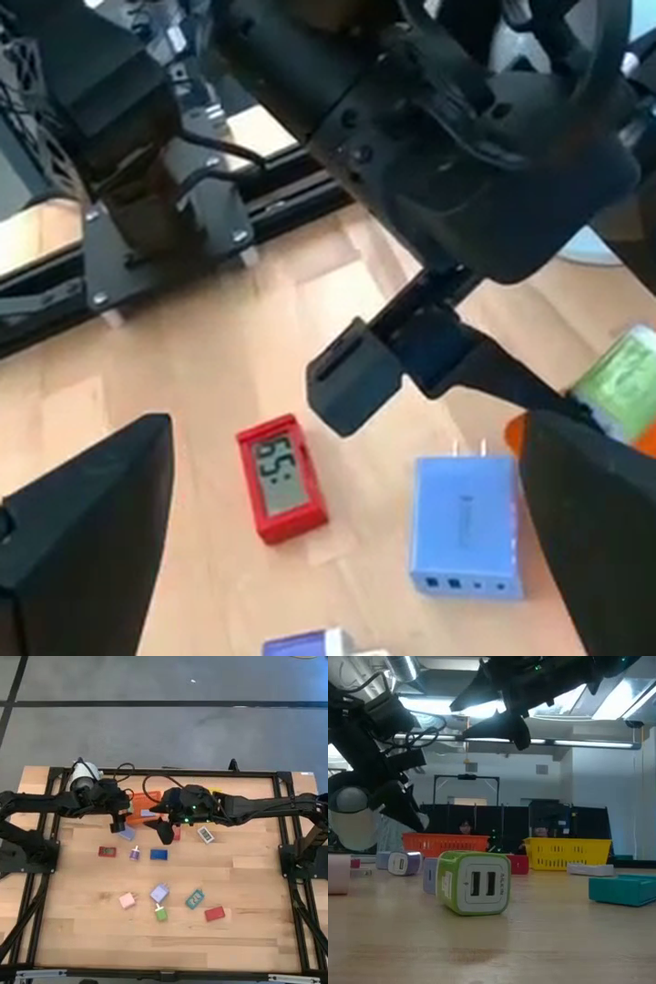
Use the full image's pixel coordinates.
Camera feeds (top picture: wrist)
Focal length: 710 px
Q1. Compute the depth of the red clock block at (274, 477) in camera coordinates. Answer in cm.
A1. approximately 36.4 centimeters

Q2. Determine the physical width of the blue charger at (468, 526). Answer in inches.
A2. approximately 1.7 inches

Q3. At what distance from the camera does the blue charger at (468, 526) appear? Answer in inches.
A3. approximately 11.8 inches

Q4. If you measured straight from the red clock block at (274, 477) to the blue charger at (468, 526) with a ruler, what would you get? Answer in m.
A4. approximately 0.106 meters

